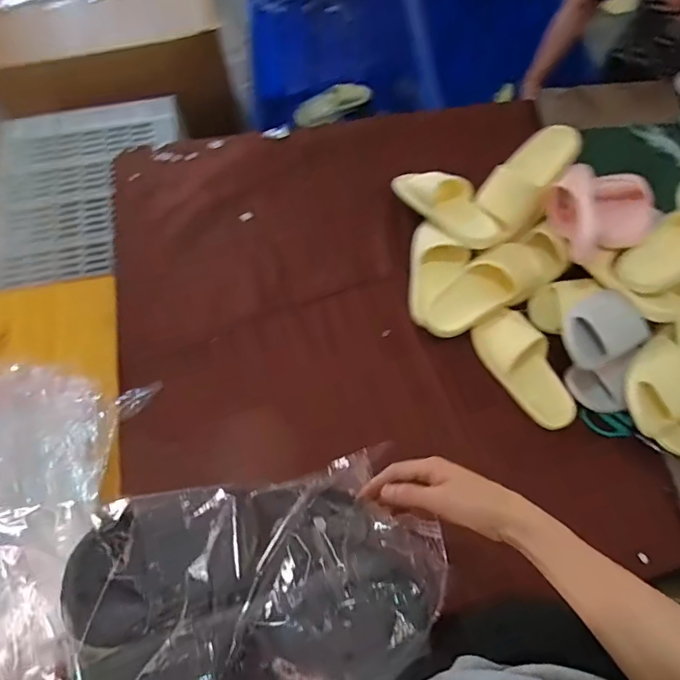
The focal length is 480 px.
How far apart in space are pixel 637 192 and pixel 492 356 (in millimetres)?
404

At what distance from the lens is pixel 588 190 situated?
86.3 cm

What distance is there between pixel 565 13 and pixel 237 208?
1.074m

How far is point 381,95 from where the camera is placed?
5.771ft

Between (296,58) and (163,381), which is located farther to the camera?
(296,58)

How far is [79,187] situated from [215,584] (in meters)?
1.087

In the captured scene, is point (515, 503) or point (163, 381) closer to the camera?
point (515, 503)

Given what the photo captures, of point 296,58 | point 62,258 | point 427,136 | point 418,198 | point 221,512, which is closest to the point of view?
point 221,512

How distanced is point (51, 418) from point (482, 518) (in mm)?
688

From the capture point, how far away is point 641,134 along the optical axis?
1054 millimetres

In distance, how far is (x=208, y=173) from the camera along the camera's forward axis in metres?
1.020

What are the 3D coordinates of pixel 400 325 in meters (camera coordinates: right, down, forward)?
(0.115, -0.027, 0.900)

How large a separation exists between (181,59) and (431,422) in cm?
119.0

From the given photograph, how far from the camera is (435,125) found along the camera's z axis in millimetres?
1255

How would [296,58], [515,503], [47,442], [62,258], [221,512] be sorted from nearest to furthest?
[221,512]
[515,503]
[47,442]
[62,258]
[296,58]

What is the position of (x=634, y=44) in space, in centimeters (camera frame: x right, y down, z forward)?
(86.1, -86.3, 139.2)

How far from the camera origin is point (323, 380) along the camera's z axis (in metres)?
0.872

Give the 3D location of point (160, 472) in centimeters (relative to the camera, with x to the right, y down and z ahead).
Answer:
(-28.9, 21.4, 76.9)

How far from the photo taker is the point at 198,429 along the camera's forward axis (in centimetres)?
81.6

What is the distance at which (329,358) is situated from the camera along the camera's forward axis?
88.9cm

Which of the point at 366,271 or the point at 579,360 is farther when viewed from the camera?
the point at 366,271

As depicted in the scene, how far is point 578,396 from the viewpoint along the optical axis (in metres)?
0.872

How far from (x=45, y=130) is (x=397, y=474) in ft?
4.220
